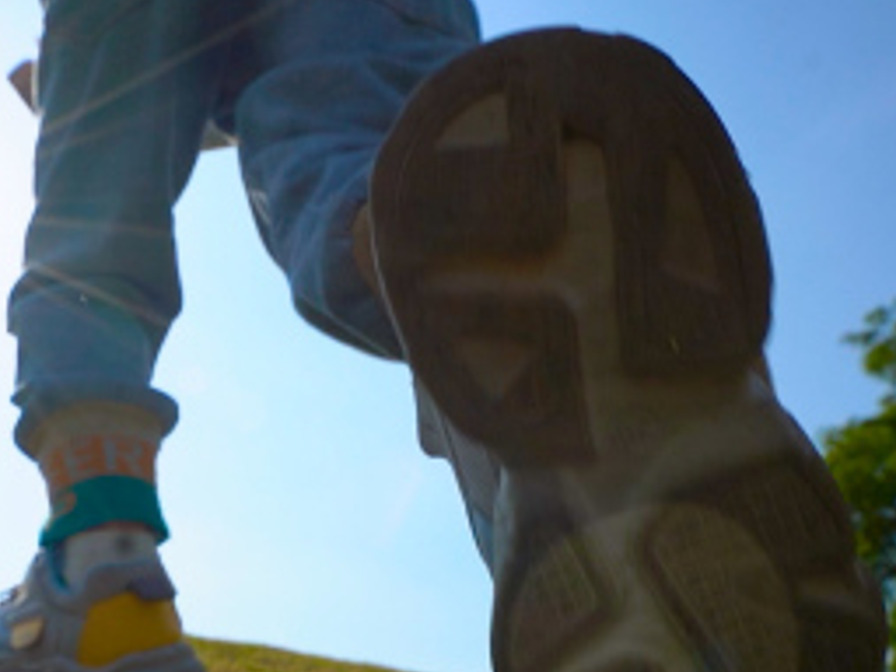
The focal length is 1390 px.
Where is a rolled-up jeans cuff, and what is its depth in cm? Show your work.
Position in the image: (82, 397)
Edges: (22, 411), (169, 397)
Size in pixels = √((169 − 22)² + (411 − 397)²) = 148 px
Actual size ≈ 11.3 cm
Depth = focal length × actual size ÷ size in pixels = 1390 × 11.3 ÷ 148 = 106.1 cm
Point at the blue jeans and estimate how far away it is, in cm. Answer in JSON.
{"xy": [232, 43], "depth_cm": 108.0}
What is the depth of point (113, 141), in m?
1.06
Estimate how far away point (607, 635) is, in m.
0.60
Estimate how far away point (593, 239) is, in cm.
64.8
